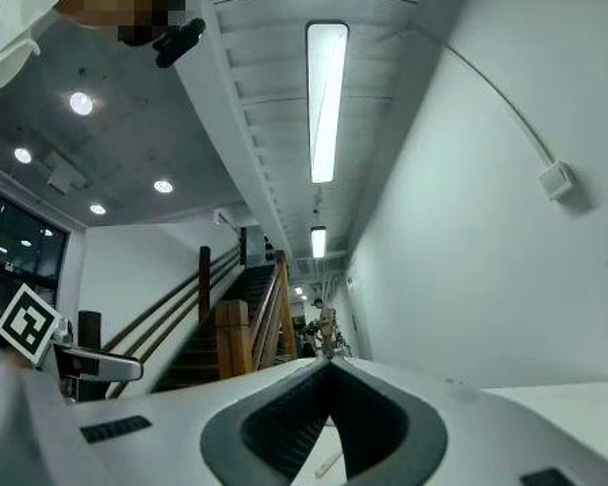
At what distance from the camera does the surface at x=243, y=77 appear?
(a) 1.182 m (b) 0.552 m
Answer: (a)
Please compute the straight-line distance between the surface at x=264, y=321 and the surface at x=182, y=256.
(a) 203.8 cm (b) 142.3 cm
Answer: (a)
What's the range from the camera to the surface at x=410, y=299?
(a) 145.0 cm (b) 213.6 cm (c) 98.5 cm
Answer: (a)
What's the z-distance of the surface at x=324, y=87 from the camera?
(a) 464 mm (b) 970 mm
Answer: (b)
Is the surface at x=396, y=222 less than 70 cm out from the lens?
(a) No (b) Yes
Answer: (a)
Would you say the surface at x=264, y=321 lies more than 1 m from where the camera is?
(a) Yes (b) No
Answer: (a)
